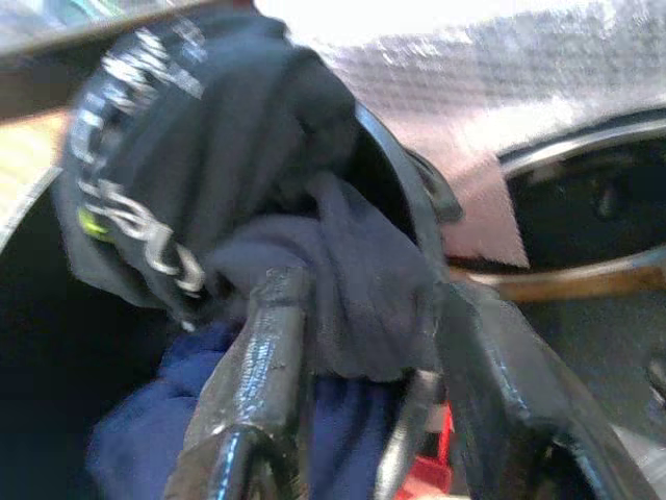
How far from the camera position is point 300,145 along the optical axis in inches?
7.46

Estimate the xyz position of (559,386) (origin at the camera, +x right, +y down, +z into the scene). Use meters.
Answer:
(0.032, 0.020, 0.062)

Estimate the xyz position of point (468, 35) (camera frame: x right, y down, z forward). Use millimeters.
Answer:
(70, -116, 231)

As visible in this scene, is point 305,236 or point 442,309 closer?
point 442,309

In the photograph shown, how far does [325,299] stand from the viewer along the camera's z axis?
14.8cm

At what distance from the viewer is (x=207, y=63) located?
7.32 inches

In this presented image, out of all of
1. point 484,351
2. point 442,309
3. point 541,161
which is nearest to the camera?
point 484,351

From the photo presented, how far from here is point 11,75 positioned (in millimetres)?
481

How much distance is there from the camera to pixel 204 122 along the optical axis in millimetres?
185

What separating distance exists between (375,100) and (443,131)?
5.3cm

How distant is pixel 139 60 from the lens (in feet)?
0.65

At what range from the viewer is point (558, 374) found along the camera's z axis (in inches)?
2.51

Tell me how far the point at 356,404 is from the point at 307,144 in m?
0.11

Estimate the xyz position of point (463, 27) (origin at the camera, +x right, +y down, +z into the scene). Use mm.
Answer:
(67, -119, 227)

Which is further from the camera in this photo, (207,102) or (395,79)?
(395,79)

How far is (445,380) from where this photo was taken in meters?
0.09

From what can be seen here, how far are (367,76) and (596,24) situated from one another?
0.12m

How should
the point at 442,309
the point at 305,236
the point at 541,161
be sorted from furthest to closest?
the point at 541,161 > the point at 305,236 > the point at 442,309

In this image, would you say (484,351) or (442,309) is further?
(442,309)

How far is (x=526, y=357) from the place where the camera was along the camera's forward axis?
0.07 m

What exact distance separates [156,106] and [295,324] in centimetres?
16.1

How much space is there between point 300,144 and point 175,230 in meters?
0.07

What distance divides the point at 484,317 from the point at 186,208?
16.2 centimetres
